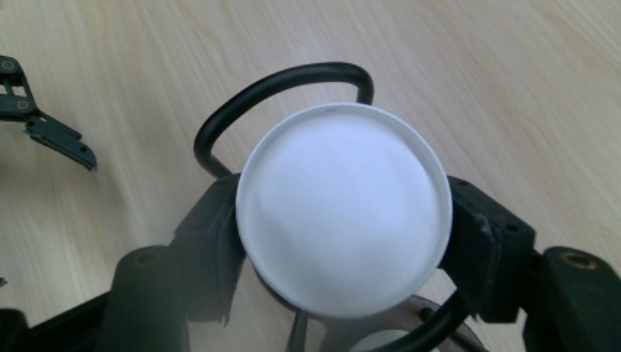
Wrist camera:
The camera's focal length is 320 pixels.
width across the white paper cup	0.051 meters
camera-to-white paper cup distance	0.077 meters
